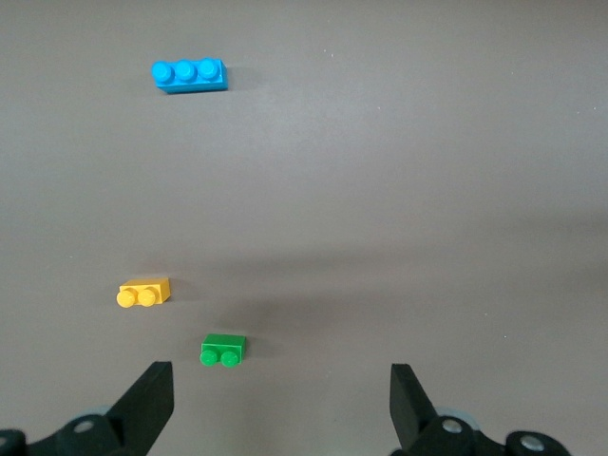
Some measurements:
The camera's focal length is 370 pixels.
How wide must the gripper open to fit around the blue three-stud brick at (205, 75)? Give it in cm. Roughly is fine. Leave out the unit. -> 5
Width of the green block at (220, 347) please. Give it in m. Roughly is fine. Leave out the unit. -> 0.07
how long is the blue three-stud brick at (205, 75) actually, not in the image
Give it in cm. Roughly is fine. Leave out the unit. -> 10
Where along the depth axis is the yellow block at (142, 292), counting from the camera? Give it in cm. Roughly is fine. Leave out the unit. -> 55
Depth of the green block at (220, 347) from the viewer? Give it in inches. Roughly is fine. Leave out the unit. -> 23
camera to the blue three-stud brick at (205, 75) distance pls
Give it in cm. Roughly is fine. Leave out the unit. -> 51
